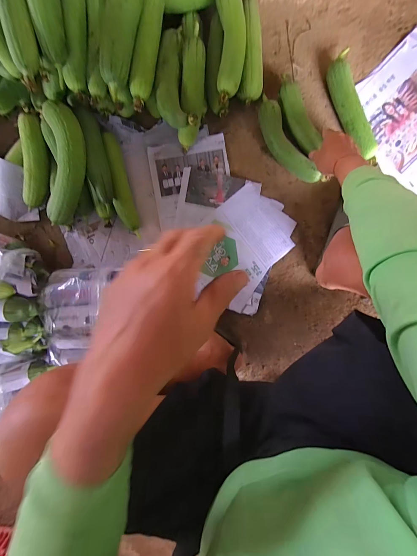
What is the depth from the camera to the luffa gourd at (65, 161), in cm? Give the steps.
Opposite edges: (62, 103), (68, 224)
True span parallel to the image plane ~ 26.6 cm
Span in pixels = sqrt((68 - 62)**2 + (224 - 103)**2) = 121 px
Focal length ~ 250 px
Depth = focal length * true span / span in pixels = 250 * 26.6 / 121 = 55.0 cm
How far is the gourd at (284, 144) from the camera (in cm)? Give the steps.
Opposite edges: (262, 96), (315, 183)
True span parallel to the image plane ~ 23.7 cm
Span in pixels = sqrt((315 - 262)**2 + (183 - 96)**2) = 102 px
Depth = focal length * true span / span in pixels = 250 * 23.7 / 102 = 58.1 cm
